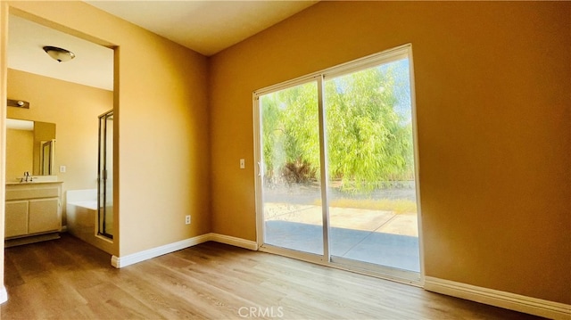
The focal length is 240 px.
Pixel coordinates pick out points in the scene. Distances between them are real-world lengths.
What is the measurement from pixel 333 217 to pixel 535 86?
182 centimetres

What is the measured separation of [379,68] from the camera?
222 cm

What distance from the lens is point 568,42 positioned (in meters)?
1.46

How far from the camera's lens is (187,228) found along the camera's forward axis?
126 inches

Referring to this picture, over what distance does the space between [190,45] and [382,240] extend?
3416mm

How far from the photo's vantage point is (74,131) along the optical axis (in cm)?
424

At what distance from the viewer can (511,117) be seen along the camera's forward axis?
1.62m

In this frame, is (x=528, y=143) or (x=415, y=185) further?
(x=415, y=185)

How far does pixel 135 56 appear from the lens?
275 cm

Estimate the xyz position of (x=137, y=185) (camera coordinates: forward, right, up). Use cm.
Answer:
(273, -170, -30)

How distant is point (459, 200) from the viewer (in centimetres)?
179

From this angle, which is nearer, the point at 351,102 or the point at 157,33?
the point at 351,102

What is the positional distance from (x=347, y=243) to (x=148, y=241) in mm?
2275

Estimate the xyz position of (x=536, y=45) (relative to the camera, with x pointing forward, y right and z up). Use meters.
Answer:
(1.55, 1.64, 0.75)

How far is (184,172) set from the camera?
322cm

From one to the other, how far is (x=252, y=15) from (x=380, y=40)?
57.7 inches

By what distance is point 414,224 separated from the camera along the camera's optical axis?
2.05m

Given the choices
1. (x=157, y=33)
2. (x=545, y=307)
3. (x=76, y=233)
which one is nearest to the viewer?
(x=545, y=307)

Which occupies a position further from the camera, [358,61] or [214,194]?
[214,194]

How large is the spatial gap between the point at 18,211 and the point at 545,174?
5.79 metres

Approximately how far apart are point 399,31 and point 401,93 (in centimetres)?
52

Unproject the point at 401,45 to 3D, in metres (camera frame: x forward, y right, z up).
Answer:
(2.03, 1.00, 0.99)

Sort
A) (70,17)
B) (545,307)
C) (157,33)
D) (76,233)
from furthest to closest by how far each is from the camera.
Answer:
(76,233)
(157,33)
(70,17)
(545,307)
